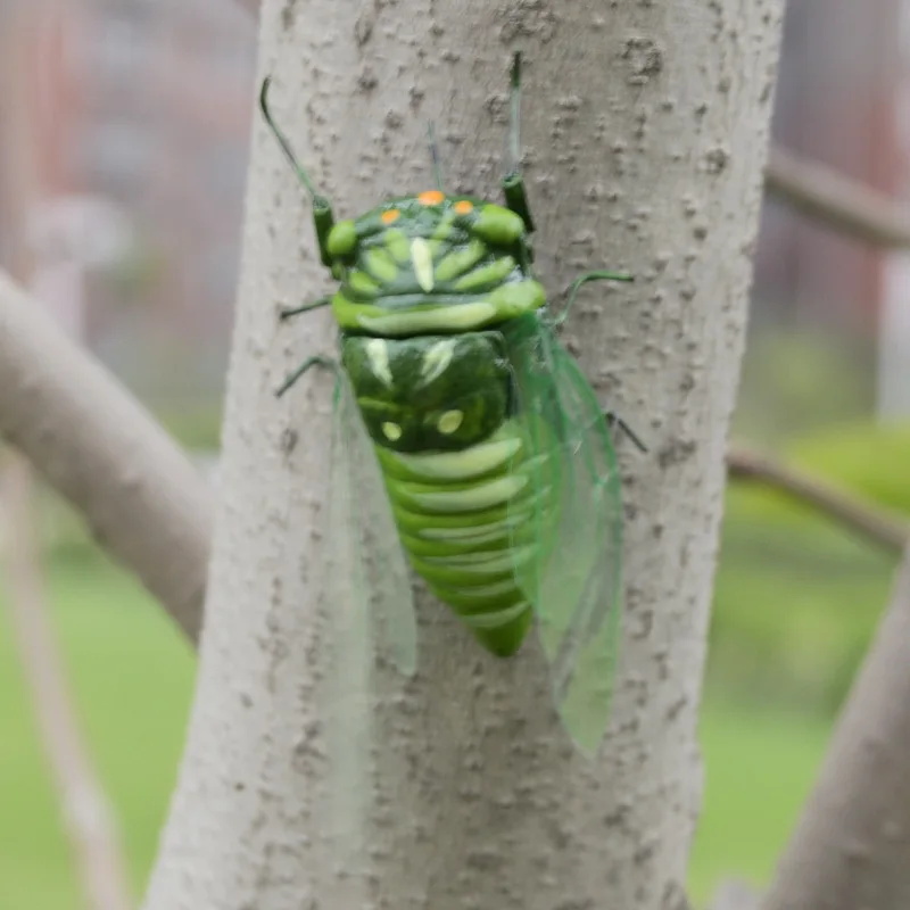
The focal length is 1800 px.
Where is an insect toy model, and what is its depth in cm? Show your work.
Pixel: (465, 436)
Edges: (266, 83), (585, 749)
Span in the image = √((585 − 266)² + (749 − 83)²) = 738 px
Real span ≈ 8.3 cm
Depth = focal length × real span ÷ span in the image = 1800 × 8.3 ÷ 738 = 20.2 cm
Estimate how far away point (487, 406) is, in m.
0.205
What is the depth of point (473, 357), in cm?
20.3
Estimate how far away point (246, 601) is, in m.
0.206
